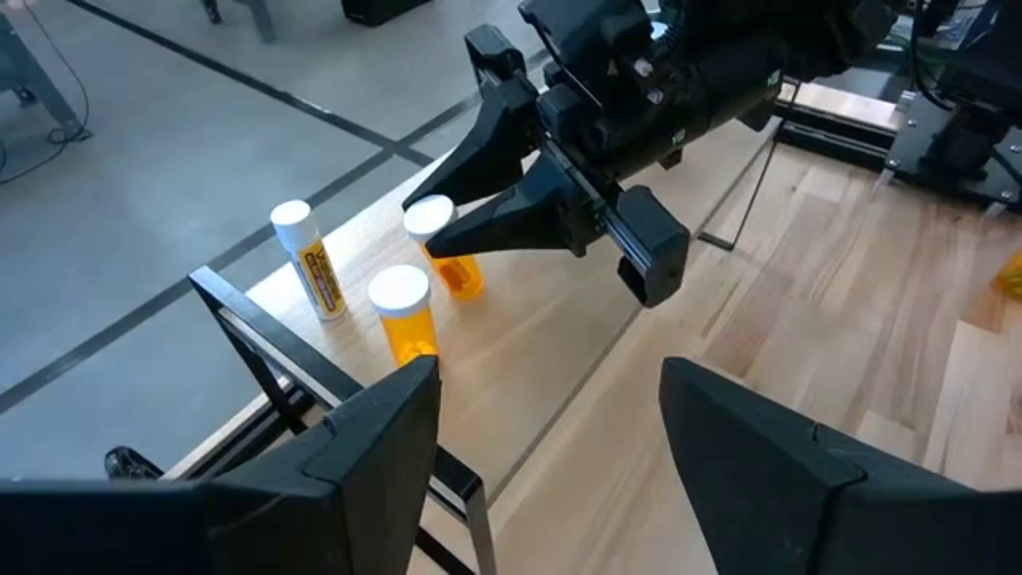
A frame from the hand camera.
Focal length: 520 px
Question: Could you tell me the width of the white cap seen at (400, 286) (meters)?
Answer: Best guess: 0.027 m.

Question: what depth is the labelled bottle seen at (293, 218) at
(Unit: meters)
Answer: 0.247 m from the camera.

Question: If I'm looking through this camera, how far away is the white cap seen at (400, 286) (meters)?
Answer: It's about 0.228 m away.

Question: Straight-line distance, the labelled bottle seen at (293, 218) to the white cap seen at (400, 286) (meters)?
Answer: roughly 0.068 m

